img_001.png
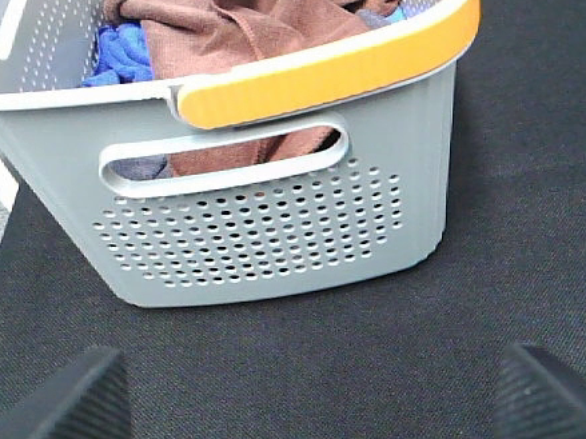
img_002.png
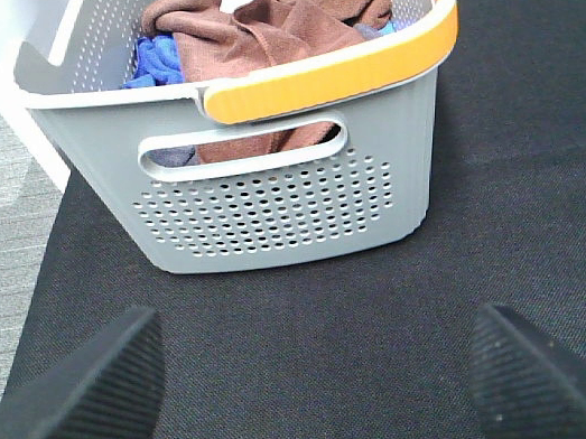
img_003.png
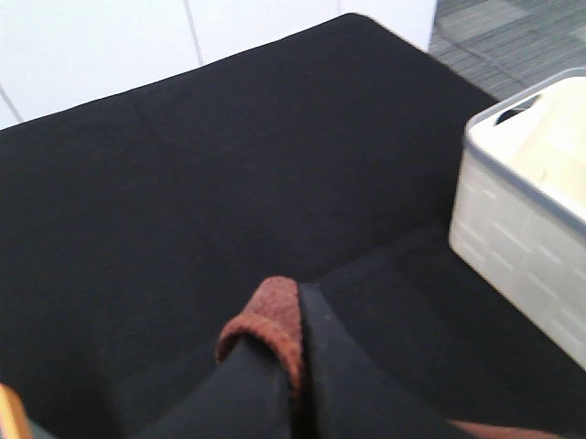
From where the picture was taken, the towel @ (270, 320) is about 9.5 cm away.
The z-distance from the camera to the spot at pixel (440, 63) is 100.4 cm.
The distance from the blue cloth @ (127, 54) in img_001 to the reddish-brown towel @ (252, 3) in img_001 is 10.3 cm.
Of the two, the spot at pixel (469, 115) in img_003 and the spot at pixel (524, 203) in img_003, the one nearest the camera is the spot at pixel (524, 203) in img_003.
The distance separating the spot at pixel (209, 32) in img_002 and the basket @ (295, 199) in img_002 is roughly 20.3 cm.
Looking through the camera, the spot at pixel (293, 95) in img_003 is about 95.8 cm away.
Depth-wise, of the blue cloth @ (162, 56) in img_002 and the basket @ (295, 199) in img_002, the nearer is the basket.
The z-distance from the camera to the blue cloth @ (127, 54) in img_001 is 50.0 cm.
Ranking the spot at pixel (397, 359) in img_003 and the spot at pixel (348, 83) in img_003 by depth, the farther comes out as the spot at pixel (348, 83) in img_003.
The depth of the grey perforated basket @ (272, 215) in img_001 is 35.7 cm.
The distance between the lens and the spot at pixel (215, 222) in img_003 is 73.4 cm.
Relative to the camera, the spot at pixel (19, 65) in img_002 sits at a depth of 33.7 cm.
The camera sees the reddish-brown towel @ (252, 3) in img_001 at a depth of 50.8 cm.
